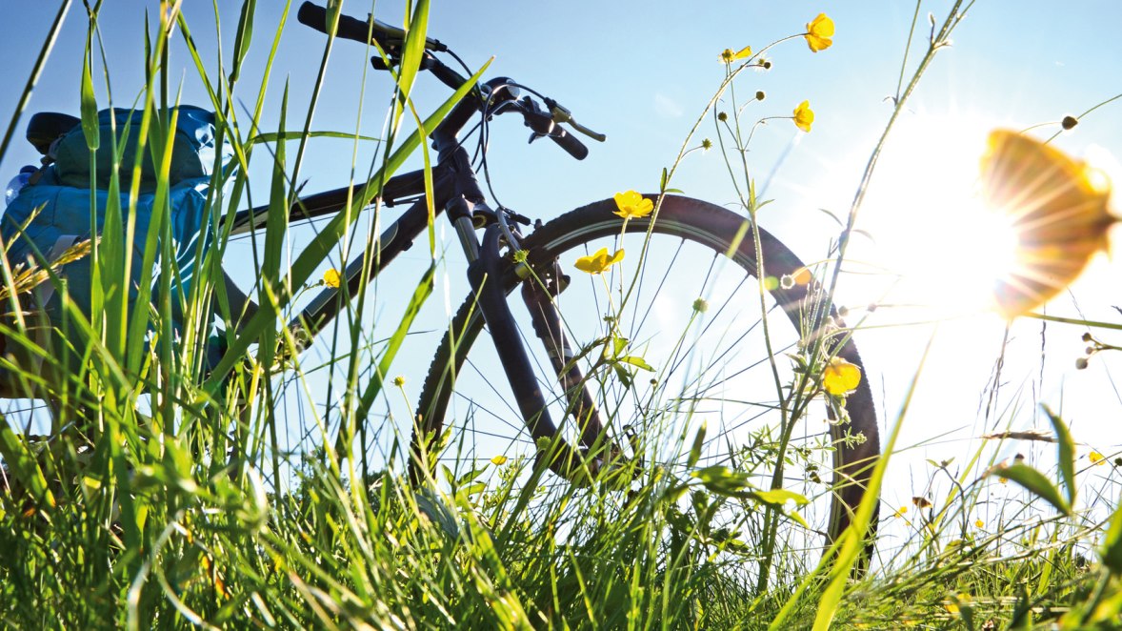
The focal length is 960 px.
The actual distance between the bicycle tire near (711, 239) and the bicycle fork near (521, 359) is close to 32 centimeters.
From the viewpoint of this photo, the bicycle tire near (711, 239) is 130 centimeters away.
